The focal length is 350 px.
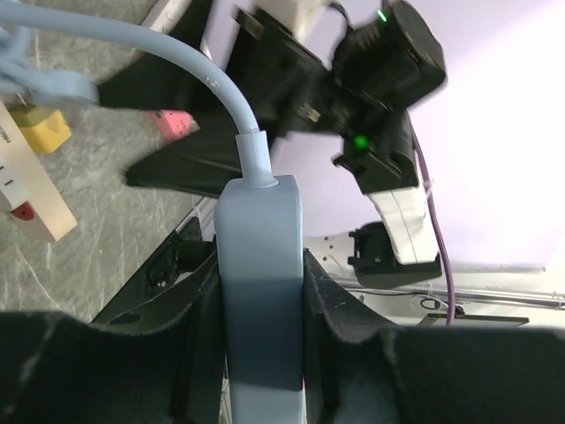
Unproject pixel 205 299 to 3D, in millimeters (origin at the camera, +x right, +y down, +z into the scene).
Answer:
(-19, 22, 89)

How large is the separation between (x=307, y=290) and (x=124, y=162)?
19.00 inches

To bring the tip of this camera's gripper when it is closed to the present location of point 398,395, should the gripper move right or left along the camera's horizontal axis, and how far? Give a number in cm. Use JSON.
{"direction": "right", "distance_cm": 1.7}

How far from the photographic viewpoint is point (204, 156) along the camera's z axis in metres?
0.20

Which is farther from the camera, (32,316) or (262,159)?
(262,159)

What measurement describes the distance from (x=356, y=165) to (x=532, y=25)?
1.816 feet

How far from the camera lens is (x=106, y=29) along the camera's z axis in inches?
4.14

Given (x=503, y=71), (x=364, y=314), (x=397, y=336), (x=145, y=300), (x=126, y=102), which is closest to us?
(x=397, y=336)

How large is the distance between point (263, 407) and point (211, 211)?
0.72m

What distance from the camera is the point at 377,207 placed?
394 millimetres

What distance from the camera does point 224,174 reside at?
0.719ft

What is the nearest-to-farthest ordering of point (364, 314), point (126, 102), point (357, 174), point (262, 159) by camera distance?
point (364, 314) < point (262, 159) < point (126, 102) < point (357, 174)

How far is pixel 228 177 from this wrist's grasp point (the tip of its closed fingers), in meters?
0.09

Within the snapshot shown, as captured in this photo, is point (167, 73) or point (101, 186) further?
point (101, 186)

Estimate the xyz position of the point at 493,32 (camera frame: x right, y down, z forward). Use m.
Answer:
(0.384, -0.330, 0.619)

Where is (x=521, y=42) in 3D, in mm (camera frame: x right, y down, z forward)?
(433, -309, 617)

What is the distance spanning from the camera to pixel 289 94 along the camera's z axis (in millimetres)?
193

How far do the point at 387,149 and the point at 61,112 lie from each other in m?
0.36

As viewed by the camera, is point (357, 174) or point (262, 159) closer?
point (262, 159)

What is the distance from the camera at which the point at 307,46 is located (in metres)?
0.71

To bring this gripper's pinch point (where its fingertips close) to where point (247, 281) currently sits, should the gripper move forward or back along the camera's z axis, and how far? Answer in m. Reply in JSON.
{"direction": "back", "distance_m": 0.041}

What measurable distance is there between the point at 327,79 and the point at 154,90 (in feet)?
0.44

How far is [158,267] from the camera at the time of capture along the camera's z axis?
1.950 feet

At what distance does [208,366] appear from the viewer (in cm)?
8.7

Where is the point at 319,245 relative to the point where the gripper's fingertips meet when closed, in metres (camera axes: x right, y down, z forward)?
(0.068, 0.033, 0.423)

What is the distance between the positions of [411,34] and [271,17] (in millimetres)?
94

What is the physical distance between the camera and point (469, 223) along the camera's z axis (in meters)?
0.82
